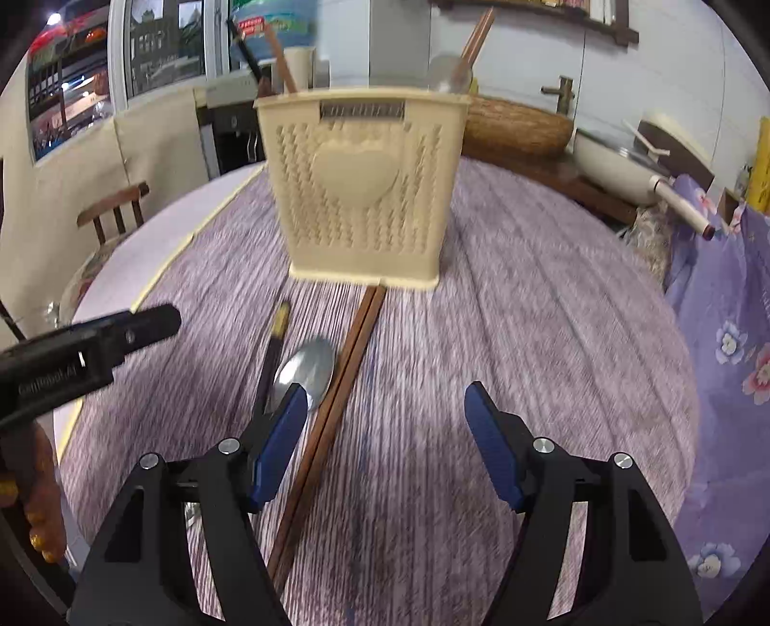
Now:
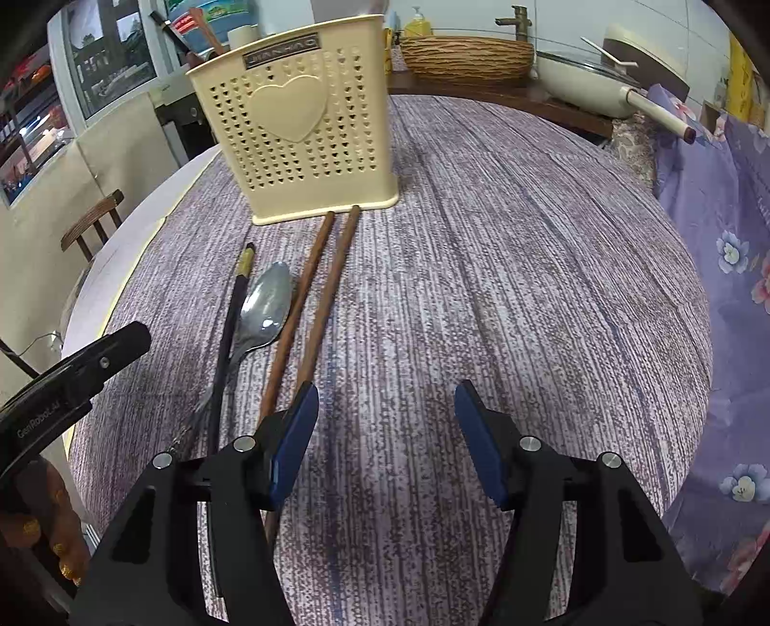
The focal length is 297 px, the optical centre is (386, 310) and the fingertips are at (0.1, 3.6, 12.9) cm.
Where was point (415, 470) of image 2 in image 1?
[433, 549]
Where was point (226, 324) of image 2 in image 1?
[259, 386]
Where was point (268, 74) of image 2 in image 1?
[342, 131]
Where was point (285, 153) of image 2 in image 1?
[340, 215]
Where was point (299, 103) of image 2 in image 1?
[368, 171]
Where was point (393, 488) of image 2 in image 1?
[412, 562]
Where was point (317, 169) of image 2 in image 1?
[369, 239]
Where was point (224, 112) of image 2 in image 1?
[287, 157]
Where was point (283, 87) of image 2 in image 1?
[355, 149]
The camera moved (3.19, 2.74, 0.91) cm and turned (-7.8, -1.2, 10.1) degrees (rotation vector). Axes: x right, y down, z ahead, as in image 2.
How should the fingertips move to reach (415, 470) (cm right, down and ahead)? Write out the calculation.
Match in image 1: (433, 549)
Lens distortion: too large to triangulate
Depth ≈ 11.5 cm
Right of the camera ≈ 1.3 cm
Down from the camera ≈ 6.9 cm
From the fingertips = (right, down, depth) − fingertips = (1.3, 6.9, 11.5) − (0.1, 3.6, 12.9) = (1.2, 3.3, -1.4) cm
Between the fingers? no
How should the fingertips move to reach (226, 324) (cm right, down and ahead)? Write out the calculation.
Match in image 1: (259, 386)
Lens distortion: too large to triangulate
Depth ≈ 16.7 cm
Right of the camera ≈ -10.0 cm
Down from the camera ≈ 0.9 cm
From the fingertips = (right, down, depth) − fingertips = (-10.0, 0.9, 16.7) − (0.1, 3.6, 12.9) = (-10.1, -2.7, 3.8) cm
Between the fingers? no
